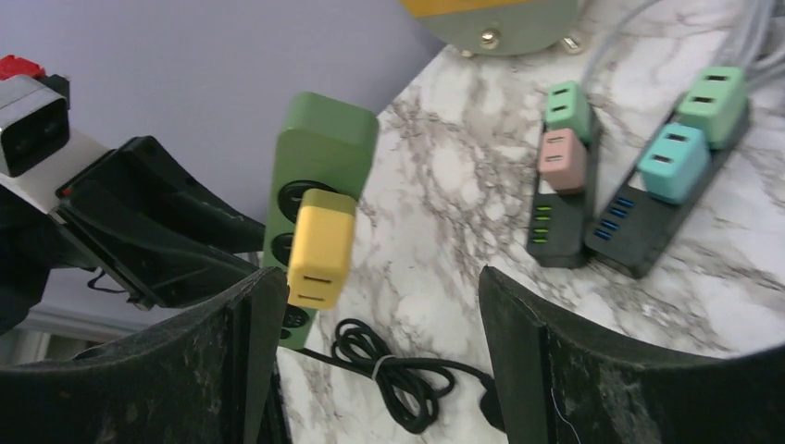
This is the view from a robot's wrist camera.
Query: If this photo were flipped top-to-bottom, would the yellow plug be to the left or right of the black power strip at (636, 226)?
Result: left
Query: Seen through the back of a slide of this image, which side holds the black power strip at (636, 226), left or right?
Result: left
